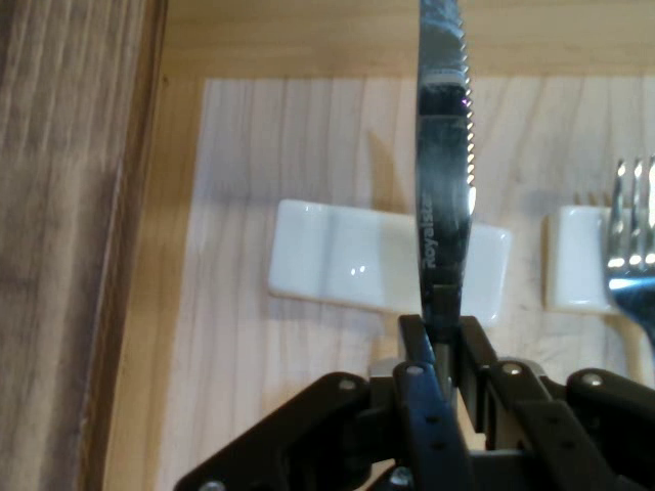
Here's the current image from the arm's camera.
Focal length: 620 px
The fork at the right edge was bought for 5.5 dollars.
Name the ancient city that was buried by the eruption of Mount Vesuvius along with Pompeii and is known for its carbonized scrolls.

Herculaneum

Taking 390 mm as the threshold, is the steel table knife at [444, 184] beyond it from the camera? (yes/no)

no

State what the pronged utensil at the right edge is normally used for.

Picking up food to eat

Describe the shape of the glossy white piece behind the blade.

A rectangle with rounded corners

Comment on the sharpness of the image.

The image is slightly soft and grainy, though the main objects are still clear.

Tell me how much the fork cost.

The fork cost 5.5 dollars.

